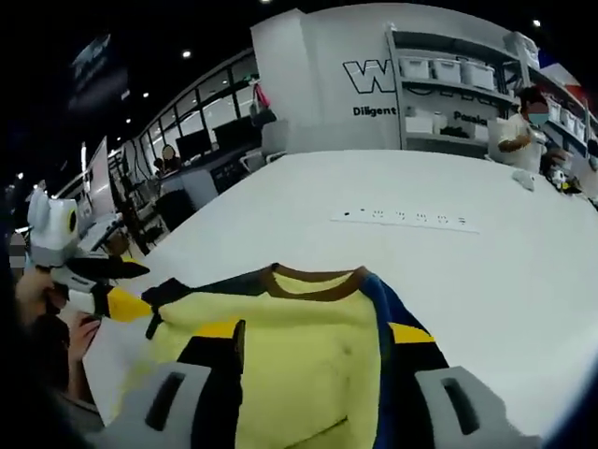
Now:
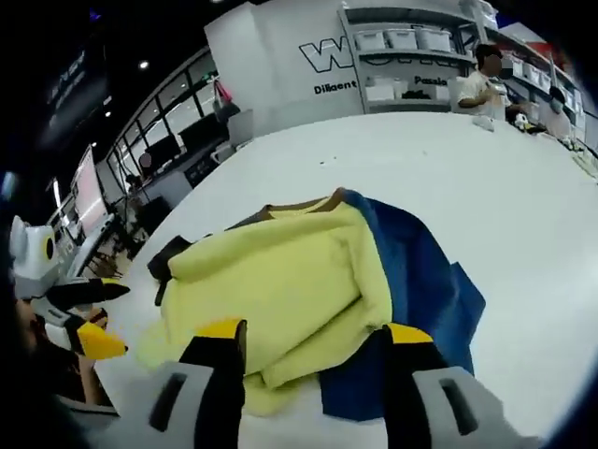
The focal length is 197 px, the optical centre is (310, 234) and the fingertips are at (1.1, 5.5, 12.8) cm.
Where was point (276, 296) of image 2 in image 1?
[258, 391]
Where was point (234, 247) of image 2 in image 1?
[226, 316]
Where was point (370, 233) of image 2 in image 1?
[378, 347]
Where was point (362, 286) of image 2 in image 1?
[350, 412]
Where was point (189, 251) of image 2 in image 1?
[180, 303]
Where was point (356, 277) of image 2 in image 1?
[348, 398]
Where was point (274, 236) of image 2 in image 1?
[269, 317]
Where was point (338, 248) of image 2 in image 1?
[339, 354]
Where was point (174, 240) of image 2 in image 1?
[168, 282]
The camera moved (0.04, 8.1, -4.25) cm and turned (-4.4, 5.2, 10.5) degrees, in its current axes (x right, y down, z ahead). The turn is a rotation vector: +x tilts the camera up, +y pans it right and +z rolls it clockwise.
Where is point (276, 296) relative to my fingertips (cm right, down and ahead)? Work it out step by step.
Same point in image 1: (258, 391)
Lens distortion: too large to triangulate
Depth ≈ 18.7 cm
Right of the camera ≈ -3.4 cm
Down from the camera ≈ 6.2 cm
Offset = (right, down, depth) - fingertips = (-3.4, 6.2, 18.7) - (1.1, 5.5, 12.8) = (-4.5, 0.7, 5.9) cm
Between the fingers? no
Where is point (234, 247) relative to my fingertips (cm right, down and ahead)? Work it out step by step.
Same point in image 1: (226, 316)
Lens distortion: too large to triangulate
Depth ≈ 24.0 cm
Right of the camera ≈ -9.7 cm
Down from the camera ≈ 1.7 cm
Offset = (right, down, depth) - fingertips = (-9.7, 1.7, 24.0) - (1.1, 5.5, 12.8) = (-10.8, -3.8, 11.2) cm
Between the fingers? no
